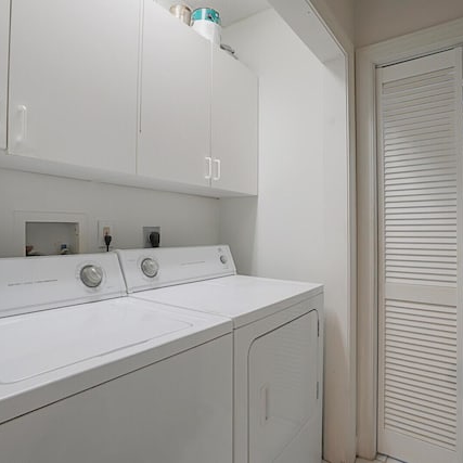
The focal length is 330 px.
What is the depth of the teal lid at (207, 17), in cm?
187.4
